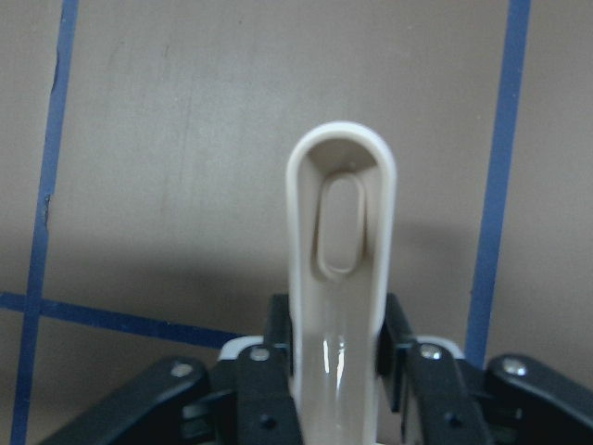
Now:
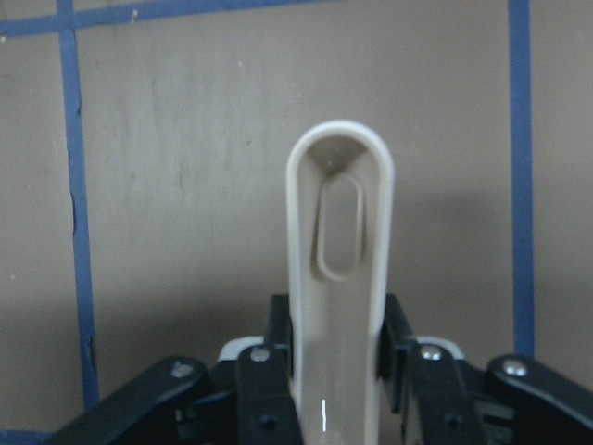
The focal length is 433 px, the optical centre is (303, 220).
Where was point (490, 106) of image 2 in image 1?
[485, 18]
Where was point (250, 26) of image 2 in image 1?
out of view
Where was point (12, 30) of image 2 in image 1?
out of view
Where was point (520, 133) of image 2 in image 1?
[510, 48]
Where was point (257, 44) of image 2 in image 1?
out of view
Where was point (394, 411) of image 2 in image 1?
on the gripper
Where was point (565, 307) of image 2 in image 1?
[529, 232]
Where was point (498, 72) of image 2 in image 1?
out of view
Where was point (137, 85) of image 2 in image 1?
out of view
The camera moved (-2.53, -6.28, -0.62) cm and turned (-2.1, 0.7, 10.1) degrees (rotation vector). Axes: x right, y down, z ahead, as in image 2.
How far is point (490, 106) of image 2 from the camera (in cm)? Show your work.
In image 1: (485, 18)
Lens distortion: small
Without the rotation = (485, 18) rotated by (2.1, -0.7, -10.1) degrees = (442, -30)
Disparity in y = -30 − 106 = -136 px
Pixels from centre = -30 − 220 = -250 px
Depth = (focal length × move down − pixels from centre × move ahead) / disparity = (433 × (-6.28) − (-250) × (-0.62)) / (-136) = (-2719.24 − 155) / (-136) = -2874.24 / (-136) = 21.1 cm
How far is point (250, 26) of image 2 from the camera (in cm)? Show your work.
In image 1: out of view, so can't triangulate
Estimated depth ≈ 22.7 cm
